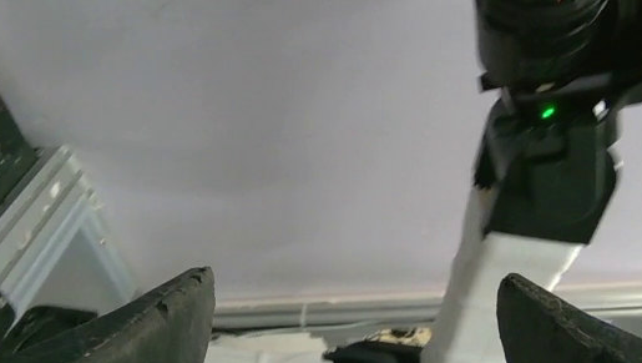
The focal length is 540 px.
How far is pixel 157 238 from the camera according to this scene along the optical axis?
743mm

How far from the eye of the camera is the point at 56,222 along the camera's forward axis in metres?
0.64

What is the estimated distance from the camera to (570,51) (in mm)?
231

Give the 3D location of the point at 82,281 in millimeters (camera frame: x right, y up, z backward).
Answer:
(-292, -124, -679)

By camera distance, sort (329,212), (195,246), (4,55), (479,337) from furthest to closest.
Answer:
(195,246), (329,212), (4,55), (479,337)

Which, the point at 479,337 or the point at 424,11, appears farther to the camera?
the point at 424,11

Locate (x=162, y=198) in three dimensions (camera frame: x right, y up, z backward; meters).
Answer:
(-0.197, -0.023, -0.694)

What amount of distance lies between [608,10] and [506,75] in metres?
0.05

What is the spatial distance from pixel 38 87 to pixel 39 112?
3.2cm

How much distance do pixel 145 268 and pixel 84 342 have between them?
729mm

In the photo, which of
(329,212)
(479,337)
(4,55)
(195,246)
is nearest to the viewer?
(479,337)

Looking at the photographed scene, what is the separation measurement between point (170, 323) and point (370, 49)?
0.46 m

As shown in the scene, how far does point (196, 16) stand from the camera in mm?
535

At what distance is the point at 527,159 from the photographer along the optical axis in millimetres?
255

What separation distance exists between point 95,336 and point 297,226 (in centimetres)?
60.6

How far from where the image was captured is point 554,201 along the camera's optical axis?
0.26 metres

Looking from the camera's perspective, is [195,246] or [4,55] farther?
[195,246]

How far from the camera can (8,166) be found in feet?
1.91

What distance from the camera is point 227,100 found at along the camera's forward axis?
0.59 m

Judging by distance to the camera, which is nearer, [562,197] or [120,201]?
[562,197]

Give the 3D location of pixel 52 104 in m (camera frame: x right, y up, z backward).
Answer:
(-0.292, 0.083, -0.616)

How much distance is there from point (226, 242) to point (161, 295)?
0.63 meters

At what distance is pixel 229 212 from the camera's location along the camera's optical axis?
0.70 m
